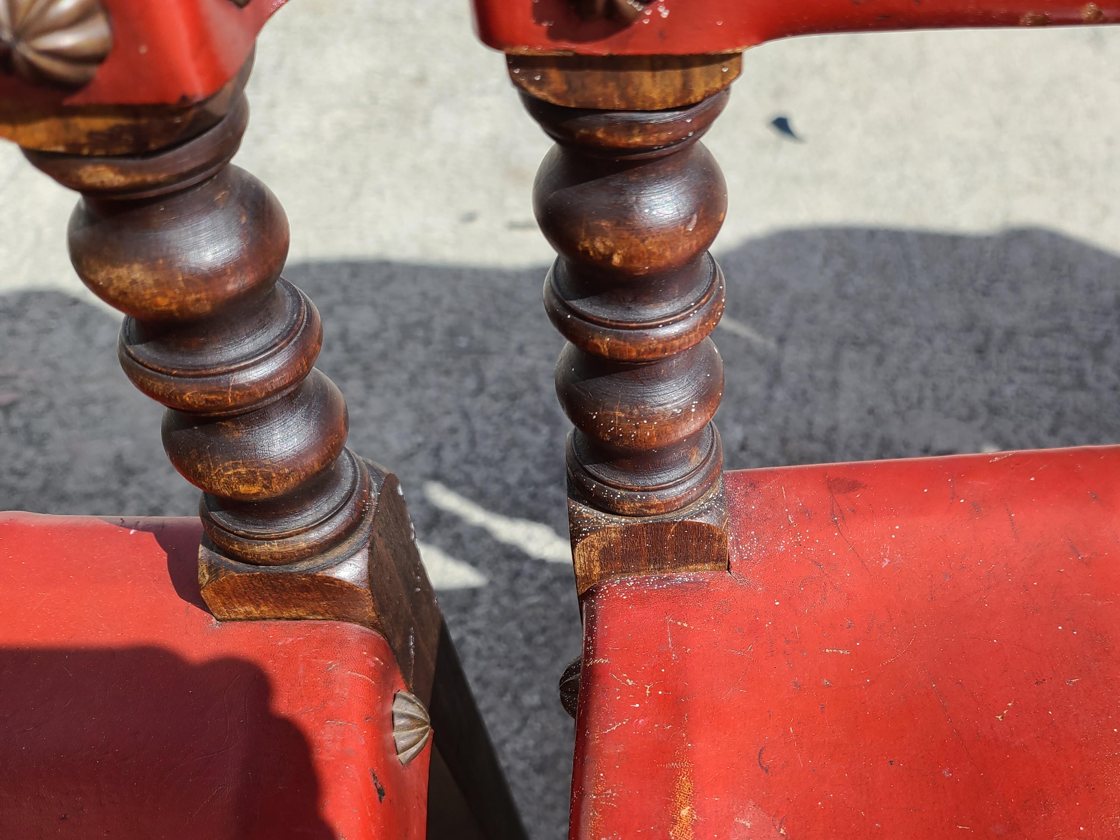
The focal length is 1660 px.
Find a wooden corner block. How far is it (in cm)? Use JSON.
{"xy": [345, 585], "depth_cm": 41.2}
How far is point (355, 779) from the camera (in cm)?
39.6
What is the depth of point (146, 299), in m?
0.35
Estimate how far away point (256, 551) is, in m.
0.41
